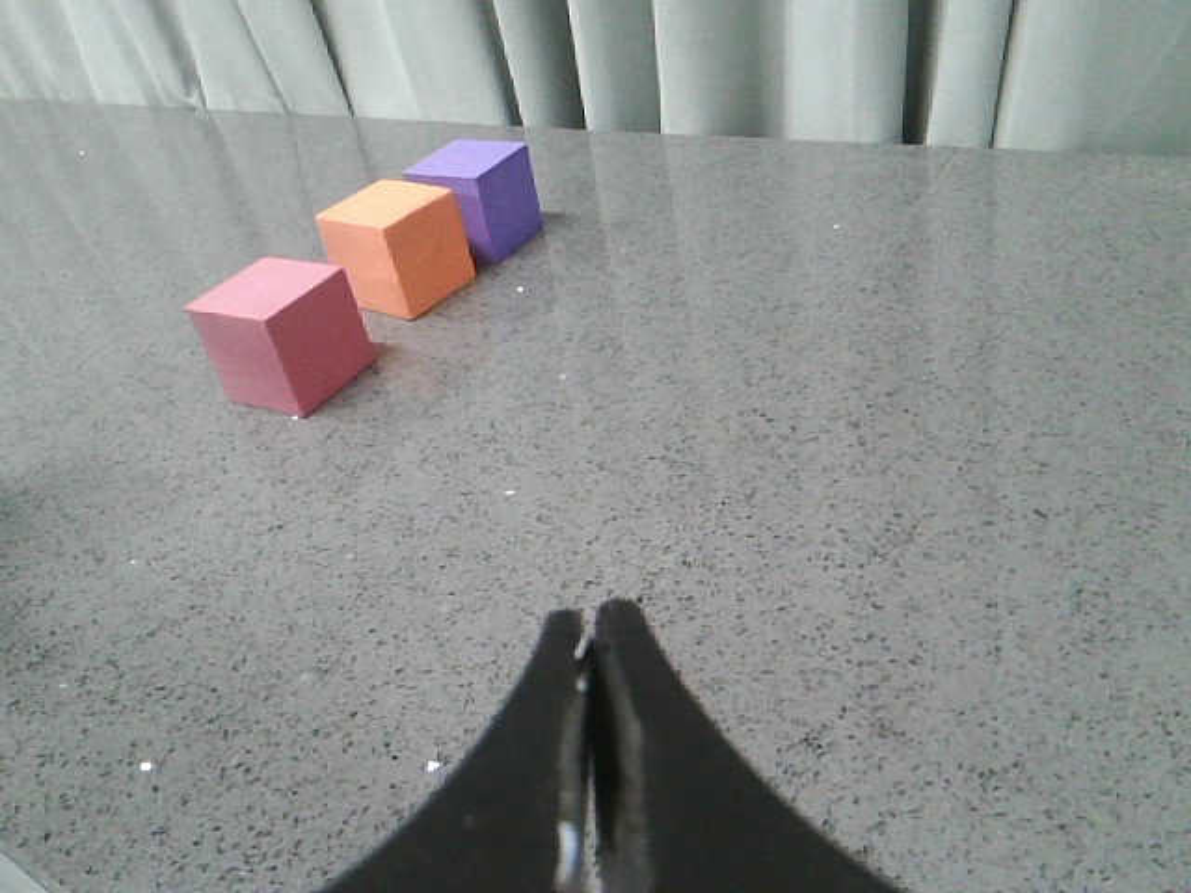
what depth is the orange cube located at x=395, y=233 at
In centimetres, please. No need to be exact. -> About 53cm.
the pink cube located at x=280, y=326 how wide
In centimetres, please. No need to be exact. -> It measures about 8cm.
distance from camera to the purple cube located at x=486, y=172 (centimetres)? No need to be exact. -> Looks like 57cm.
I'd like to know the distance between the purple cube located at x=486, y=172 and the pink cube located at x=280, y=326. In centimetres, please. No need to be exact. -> roughly 18cm
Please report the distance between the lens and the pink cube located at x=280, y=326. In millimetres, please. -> I'd say 457mm.
